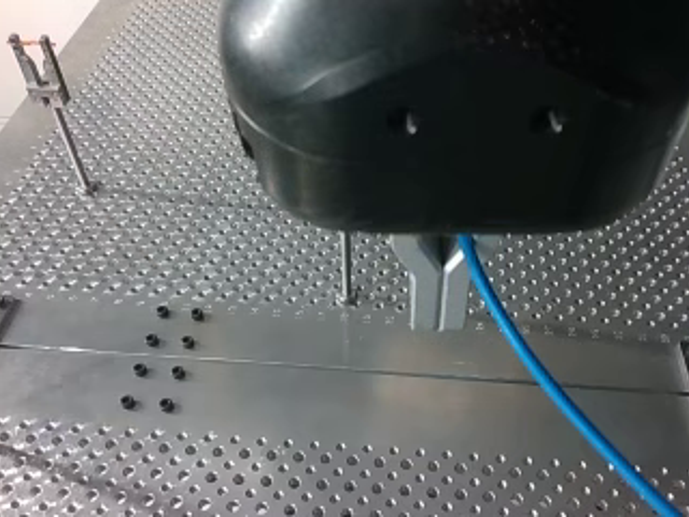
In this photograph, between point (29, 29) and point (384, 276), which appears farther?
point (29, 29)

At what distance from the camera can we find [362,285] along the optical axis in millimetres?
603

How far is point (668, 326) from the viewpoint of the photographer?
0.562 metres

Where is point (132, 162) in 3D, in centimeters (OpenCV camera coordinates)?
(-22.9, -10.3, 73.0)

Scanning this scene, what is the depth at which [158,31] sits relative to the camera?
3.046ft

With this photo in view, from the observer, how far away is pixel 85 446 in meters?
0.498

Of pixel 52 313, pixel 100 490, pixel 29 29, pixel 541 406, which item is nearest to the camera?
pixel 100 490

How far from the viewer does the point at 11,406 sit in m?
0.525

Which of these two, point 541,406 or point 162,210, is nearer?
point 541,406

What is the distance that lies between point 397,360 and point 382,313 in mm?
52

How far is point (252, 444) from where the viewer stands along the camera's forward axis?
49.5cm

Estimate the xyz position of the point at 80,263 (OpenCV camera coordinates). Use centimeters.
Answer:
(-24.4, 0.5, 62.8)

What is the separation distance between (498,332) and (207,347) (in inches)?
9.79

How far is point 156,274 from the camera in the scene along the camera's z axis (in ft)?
2.027

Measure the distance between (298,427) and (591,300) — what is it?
28.7cm

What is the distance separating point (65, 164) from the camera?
2.394ft

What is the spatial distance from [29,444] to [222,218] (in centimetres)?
26.9

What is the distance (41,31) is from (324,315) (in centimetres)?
147.4

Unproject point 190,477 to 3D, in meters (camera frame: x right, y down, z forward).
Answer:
(-0.111, 0.158, 0.479)

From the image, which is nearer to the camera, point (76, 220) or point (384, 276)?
point (384, 276)

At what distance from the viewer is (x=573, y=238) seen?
0.641m

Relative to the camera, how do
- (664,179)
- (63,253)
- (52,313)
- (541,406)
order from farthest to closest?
(664,179) → (63,253) → (52,313) → (541,406)

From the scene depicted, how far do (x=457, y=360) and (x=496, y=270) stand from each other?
0.114 metres
